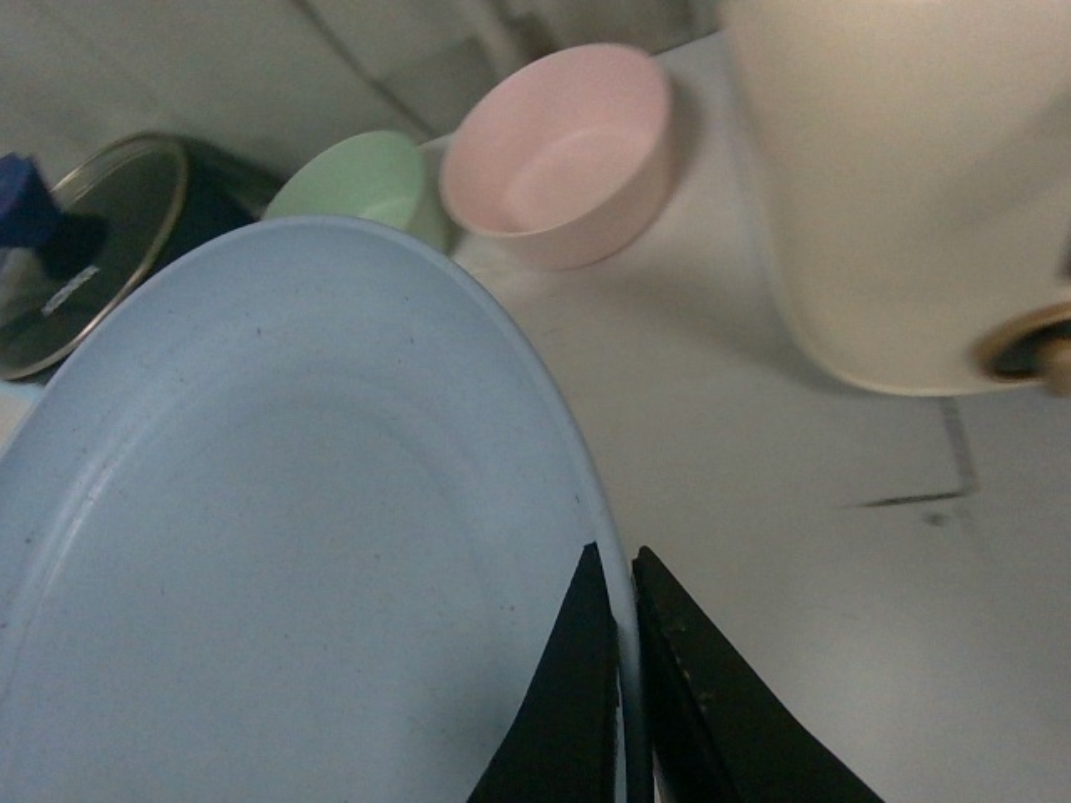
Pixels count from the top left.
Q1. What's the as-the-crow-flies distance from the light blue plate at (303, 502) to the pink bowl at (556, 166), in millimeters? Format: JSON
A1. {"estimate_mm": 276}

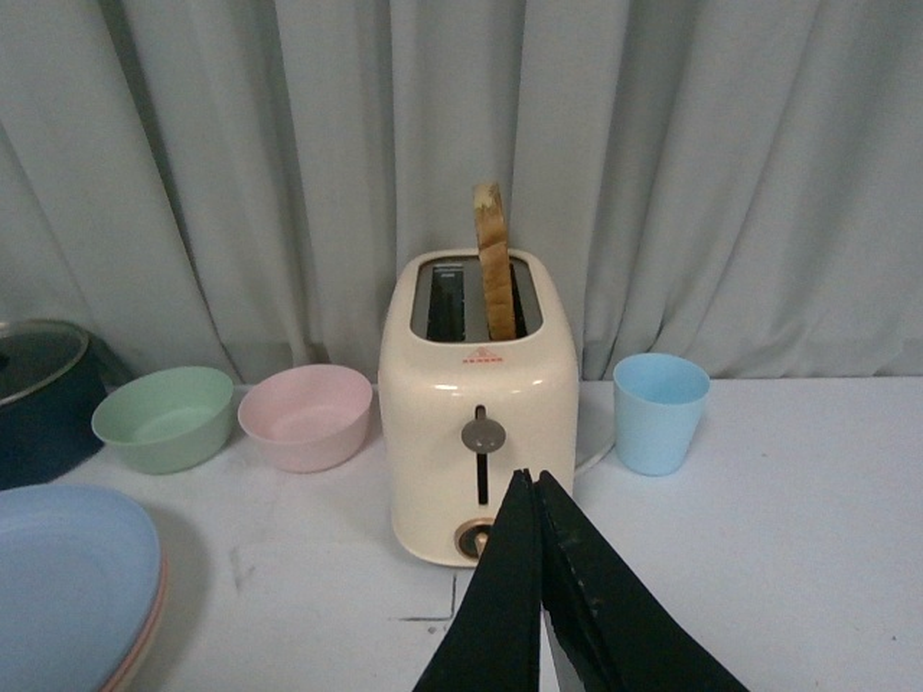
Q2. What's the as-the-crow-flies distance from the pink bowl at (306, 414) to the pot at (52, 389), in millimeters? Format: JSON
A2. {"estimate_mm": 210}

